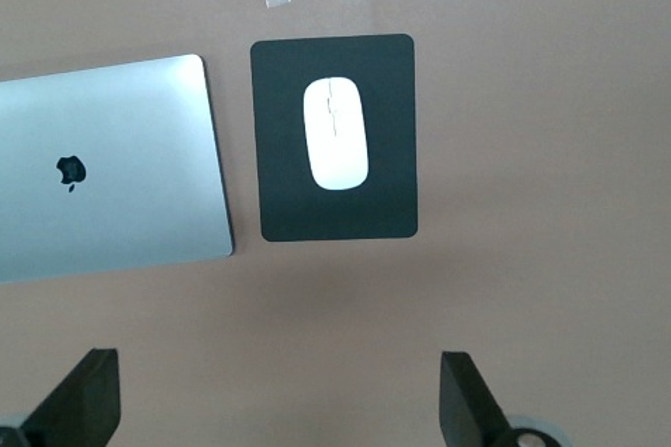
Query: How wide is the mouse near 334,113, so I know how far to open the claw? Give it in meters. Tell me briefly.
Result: The width of the mouse near 334,113 is 0.061 m.
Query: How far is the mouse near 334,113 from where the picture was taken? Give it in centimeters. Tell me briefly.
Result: The estimated depth of the mouse near 334,113 from the camera is 54.6 cm.
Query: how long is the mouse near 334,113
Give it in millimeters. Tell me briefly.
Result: The estimated length of the mouse near 334,113 is 112 mm.
